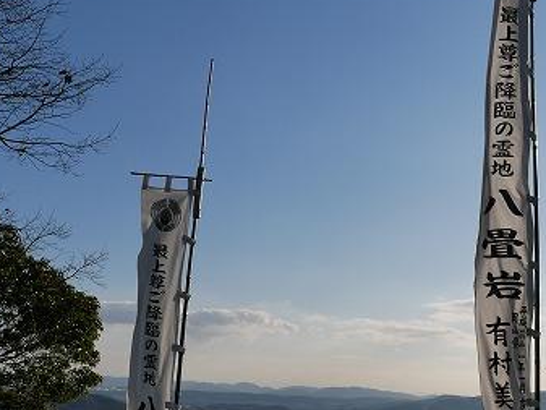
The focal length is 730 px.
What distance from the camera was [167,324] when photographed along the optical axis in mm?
12534

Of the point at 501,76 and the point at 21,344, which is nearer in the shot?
the point at 501,76

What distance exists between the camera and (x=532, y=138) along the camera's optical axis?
33.6 ft

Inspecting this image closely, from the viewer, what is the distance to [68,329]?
48.8 ft

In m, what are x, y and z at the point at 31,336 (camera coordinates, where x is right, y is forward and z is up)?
(-4.78, 14.70, -2.62)

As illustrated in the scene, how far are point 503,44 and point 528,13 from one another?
66 cm

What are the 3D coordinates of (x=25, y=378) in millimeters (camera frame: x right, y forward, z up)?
(-4977, 14856, -3503)

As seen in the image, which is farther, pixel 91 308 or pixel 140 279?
pixel 91 308

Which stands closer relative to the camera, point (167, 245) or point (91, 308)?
point (167, 245)

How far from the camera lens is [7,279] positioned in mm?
14012

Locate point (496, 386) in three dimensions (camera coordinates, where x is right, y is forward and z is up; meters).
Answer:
(2.95, 9.35, -2.39)

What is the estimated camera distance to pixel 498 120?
10.3 m

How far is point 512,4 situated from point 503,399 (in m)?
5.78

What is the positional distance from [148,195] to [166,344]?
8.76 feet

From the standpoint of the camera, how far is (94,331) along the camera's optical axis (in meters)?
15.3

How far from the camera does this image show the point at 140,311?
12.6 m

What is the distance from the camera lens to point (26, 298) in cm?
1434

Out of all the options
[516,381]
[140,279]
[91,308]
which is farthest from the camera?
[91,308]

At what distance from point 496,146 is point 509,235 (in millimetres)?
1343

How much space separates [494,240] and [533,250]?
0.53 metres

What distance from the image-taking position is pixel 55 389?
15112mm

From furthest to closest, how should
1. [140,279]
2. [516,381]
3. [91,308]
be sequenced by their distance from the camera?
[91,308]
[140,279]
[516,381]

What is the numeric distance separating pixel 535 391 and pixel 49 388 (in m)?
10.0
